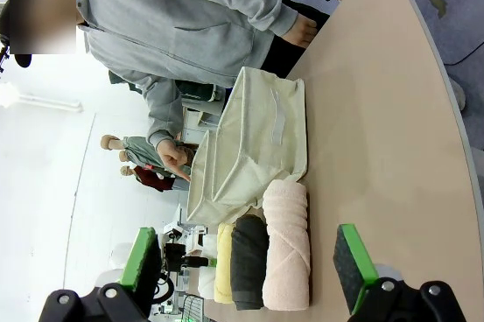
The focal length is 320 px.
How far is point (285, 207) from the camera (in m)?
0.516
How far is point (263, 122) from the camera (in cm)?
57.2
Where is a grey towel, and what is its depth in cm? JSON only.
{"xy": [249, 236], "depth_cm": 66.3}
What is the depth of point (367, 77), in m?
0.447
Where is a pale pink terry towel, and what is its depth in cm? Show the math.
Pixel: (284, 199)
Edge pixels: (269, 245), (309, 245)
Apparent span = 309 − 269 = 40 px
Actual span ≈ 6.6 cm
Depth = focal length × actual span ÷ apparent span = 320 × 6.6 ÷ 40 = 52.8 cm
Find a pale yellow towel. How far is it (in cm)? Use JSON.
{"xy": [220, 289], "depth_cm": 78.0}
